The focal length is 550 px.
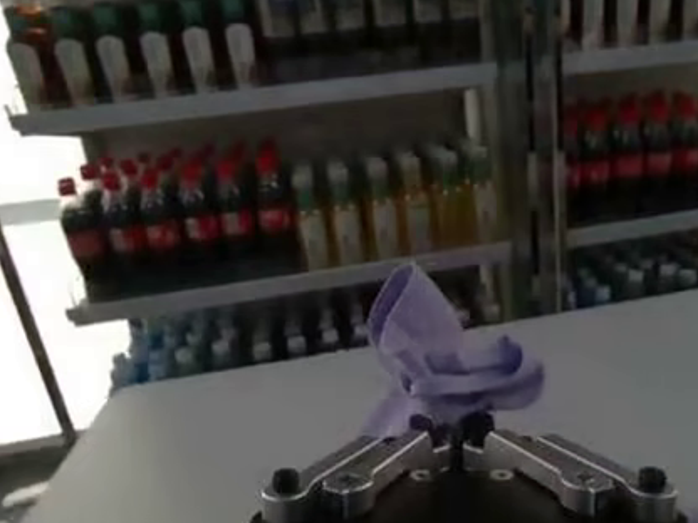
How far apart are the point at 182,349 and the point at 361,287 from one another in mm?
421

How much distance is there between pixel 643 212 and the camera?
45.91 inches

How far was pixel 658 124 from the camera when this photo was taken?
1.119 metres

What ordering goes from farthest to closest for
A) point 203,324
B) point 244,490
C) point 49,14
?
point 203,324
point 49,14
point 244,490

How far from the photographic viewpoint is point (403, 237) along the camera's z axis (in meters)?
1.138

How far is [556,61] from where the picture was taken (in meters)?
0.950

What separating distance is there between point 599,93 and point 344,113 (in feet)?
2.181

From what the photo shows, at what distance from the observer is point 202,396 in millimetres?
588

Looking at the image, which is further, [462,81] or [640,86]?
[640,86]

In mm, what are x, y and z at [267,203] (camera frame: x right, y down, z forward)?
(-153, -110, 1096)

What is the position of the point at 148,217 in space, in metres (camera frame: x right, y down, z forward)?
(-0.368, -0.081, 1.083)

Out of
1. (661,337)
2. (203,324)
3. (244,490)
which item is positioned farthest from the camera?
(203,324)

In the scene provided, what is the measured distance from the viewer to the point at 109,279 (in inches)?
44.44

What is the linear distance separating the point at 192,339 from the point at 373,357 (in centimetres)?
72.1

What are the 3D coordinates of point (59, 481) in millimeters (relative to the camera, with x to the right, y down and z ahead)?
(-242, 186, 489)

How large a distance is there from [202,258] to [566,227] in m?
0.751

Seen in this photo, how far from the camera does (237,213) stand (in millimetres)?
1094

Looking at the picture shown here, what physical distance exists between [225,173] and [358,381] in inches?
25.69

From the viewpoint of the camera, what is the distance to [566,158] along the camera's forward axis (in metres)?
1.108

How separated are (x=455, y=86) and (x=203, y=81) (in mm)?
465

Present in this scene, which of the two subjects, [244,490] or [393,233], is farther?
[393,233]

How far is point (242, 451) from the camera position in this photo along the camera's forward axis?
0.488m

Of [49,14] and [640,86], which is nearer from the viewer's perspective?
[49,14]
